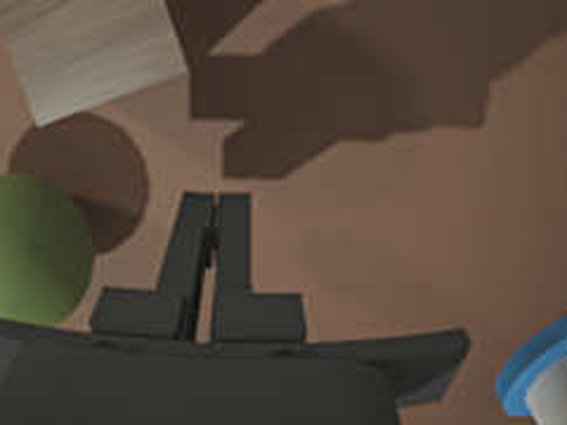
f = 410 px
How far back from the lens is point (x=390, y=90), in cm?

15.4 cm.

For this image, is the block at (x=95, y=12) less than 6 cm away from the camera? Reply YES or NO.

NO.

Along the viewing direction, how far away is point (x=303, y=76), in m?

0.149 m.

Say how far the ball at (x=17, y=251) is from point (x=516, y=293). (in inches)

9.8 in.

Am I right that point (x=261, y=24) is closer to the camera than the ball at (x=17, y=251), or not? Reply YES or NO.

NO.

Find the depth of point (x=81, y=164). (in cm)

15.9 cm.

